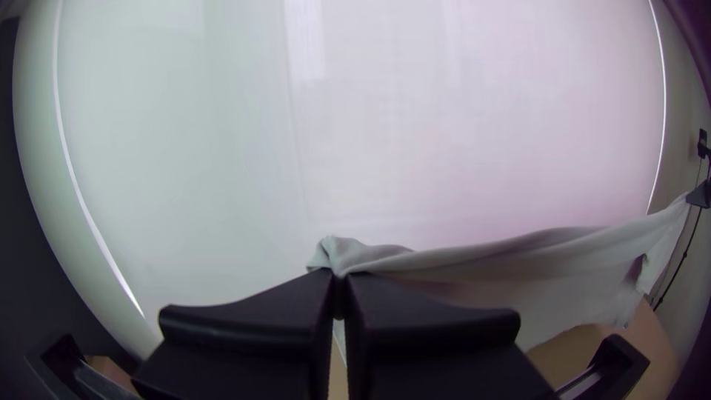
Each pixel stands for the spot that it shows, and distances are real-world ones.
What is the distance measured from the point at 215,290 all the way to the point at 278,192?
11.08 inches

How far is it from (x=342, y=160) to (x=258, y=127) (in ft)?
0.425

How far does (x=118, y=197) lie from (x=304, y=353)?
0.587 m

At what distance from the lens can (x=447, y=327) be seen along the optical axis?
3.8 centimetres

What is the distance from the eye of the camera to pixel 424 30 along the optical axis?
0.899ft

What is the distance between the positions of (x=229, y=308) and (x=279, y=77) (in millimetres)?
329

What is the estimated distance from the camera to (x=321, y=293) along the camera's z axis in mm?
66

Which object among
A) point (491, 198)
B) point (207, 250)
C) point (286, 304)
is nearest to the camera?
point (286, 304)

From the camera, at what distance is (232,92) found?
0.316 meters

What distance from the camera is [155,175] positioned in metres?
0.373

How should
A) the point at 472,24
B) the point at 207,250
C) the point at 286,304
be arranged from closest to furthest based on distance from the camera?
the point at 286,304
the point at 472,24
the point at 207,250

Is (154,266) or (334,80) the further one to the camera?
(154,266)

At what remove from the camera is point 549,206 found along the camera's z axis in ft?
1.252

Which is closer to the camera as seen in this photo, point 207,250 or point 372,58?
point 372,58

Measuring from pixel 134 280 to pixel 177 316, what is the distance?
72.2cm

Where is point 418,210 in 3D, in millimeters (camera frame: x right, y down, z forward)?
(125, 11, 391)

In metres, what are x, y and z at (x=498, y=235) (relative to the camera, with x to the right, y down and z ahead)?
(0.296, 0.060, 0.410)

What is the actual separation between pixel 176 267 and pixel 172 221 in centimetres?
12.1

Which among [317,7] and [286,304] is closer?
[286,304]

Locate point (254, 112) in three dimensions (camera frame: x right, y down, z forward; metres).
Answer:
(-0.119, -0.128, 0.330)

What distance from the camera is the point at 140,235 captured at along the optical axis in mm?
434

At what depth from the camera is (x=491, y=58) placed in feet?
0.923

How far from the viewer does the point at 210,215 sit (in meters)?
0.403
